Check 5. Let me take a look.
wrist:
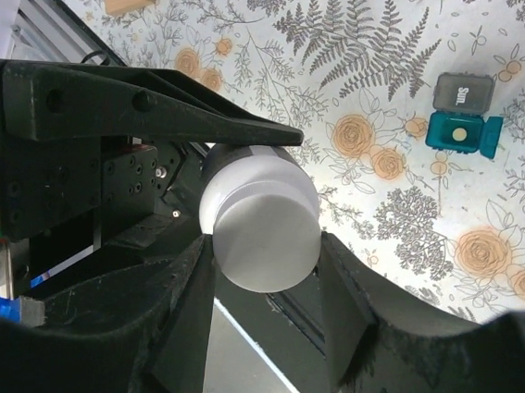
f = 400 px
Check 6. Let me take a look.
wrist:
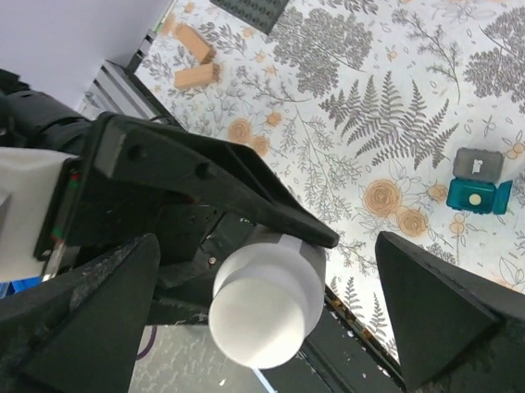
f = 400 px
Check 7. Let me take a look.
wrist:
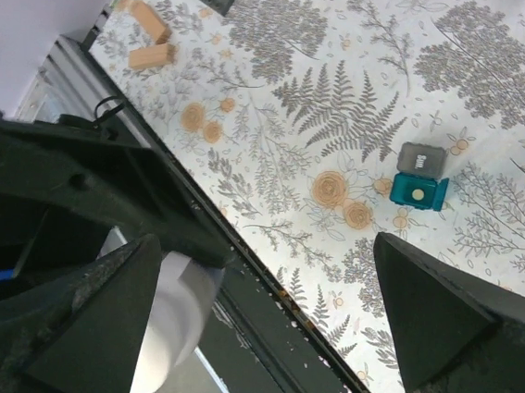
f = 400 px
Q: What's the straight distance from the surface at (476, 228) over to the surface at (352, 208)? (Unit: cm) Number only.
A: 11.6
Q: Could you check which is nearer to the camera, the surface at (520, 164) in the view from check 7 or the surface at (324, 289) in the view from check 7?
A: surface at (520, 164) in the view from check 7
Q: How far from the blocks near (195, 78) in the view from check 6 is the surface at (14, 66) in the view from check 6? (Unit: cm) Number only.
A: 31.2
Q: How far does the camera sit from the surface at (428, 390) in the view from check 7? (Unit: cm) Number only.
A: 10.1
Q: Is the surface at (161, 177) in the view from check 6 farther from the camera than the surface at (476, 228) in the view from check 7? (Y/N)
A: N
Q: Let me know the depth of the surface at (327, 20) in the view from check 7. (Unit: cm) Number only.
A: 44.2
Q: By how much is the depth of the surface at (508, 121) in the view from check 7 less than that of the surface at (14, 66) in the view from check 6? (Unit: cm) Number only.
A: 30.5
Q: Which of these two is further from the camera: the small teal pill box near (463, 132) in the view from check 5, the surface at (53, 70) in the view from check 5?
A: small teal pill box near (463, 132) in the view from check 5
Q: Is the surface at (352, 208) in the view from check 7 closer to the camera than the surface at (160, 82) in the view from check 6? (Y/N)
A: Y
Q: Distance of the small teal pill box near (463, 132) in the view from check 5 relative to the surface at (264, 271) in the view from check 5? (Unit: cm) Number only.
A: 24.0
